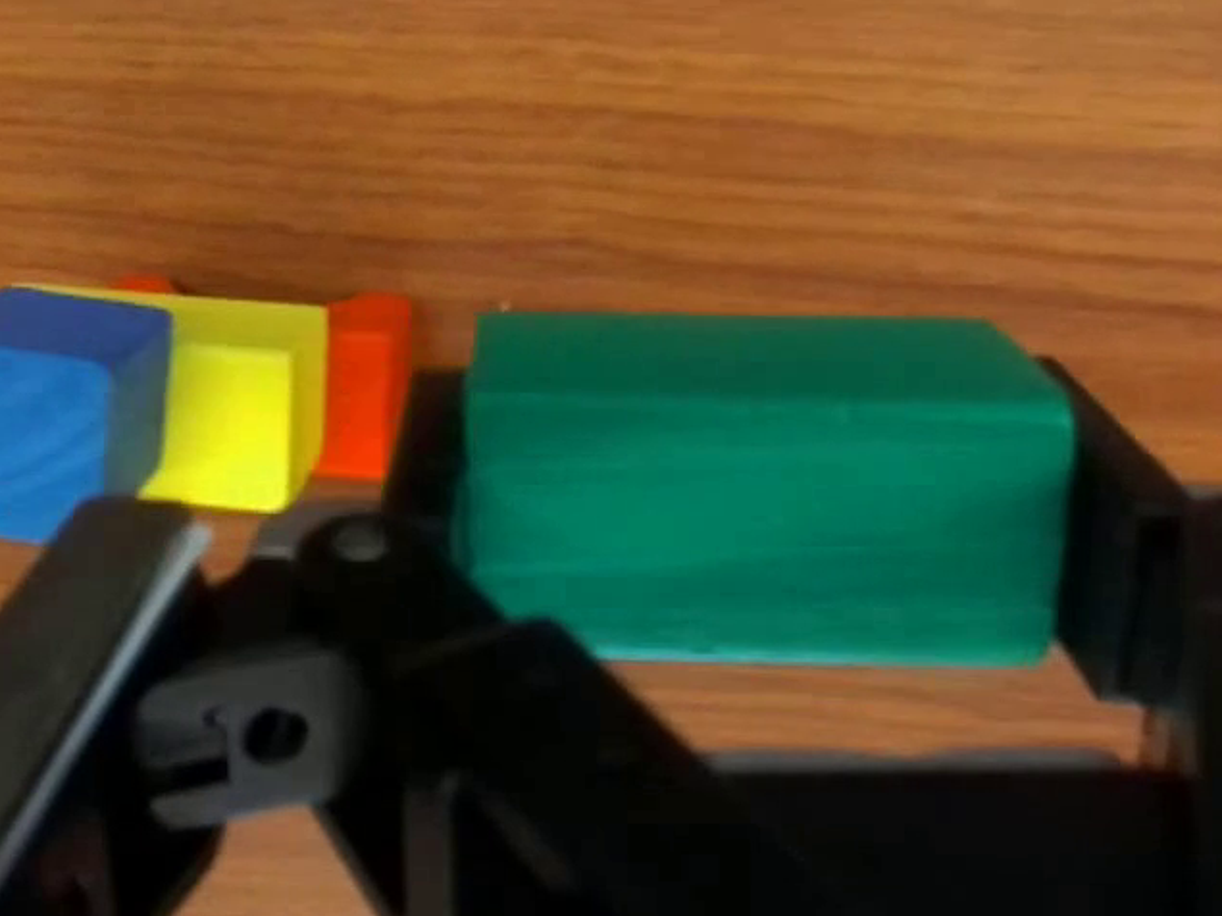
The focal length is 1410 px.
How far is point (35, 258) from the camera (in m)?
0.31
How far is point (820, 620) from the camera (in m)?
0.15
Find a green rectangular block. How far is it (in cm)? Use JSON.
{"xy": [764, 489], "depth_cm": 15.1}
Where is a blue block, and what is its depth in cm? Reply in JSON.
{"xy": [47, 364], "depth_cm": 21.5}
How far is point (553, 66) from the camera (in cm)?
28.5
